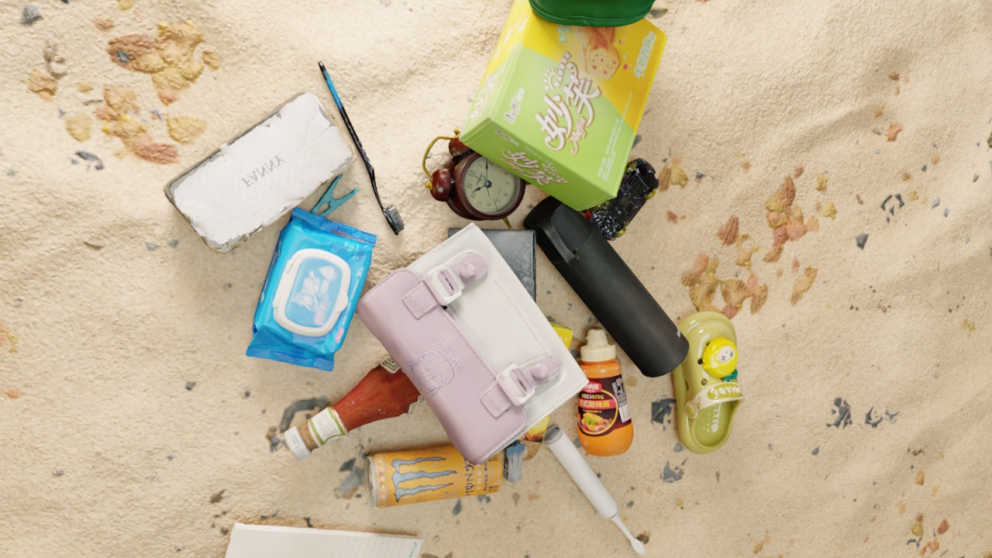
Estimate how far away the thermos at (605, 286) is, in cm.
80.7
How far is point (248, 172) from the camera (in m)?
0.651
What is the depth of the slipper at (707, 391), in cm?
88.4
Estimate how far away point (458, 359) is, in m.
0.654
